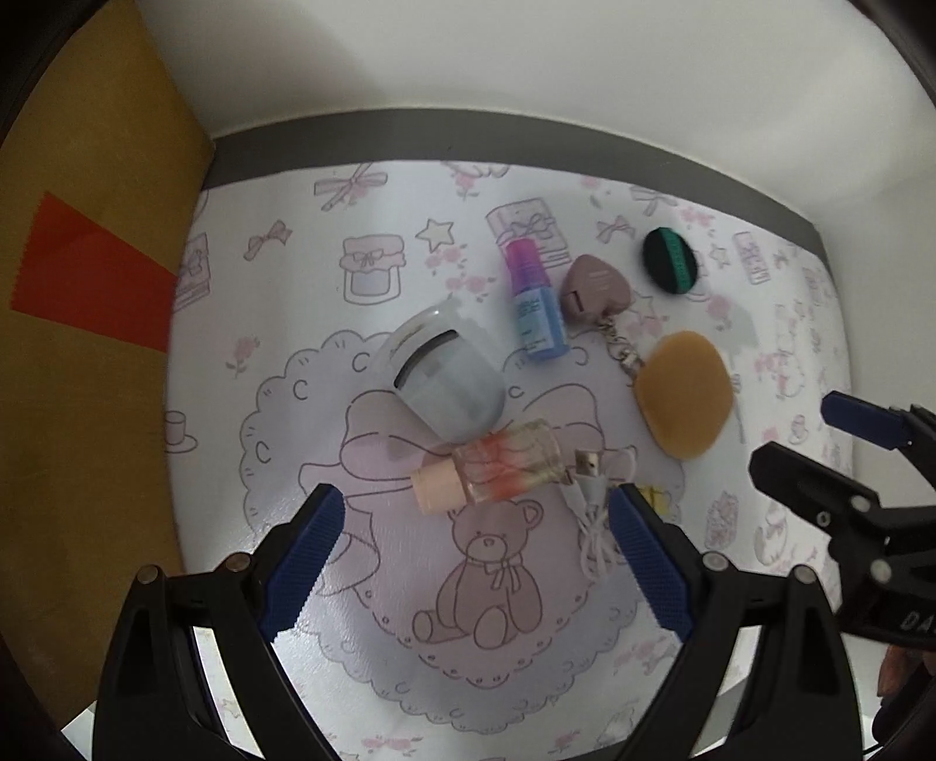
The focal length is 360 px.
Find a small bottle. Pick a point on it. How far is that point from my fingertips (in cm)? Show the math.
Where the fingertips would meet: at (469, 480), depth: about 13.1 cm
Small bottle: at (534, 297), depth: about 16.0 cm
Ahead = object depth - fingertip depth = 16.0 - 13.1 = 2.9 cm
Right of the fingertips: about 2.9 cm
Down from the fingertips: about -7.5 cm
Total distance = sqrt(ahead^2 + right^2 + down^2) = sqrt(2.9^2 + 2.9^2 + (-7.5)^2) = 8.5 cm
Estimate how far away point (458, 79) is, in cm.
15.7
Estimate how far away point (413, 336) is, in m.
0.149
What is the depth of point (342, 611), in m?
0.142
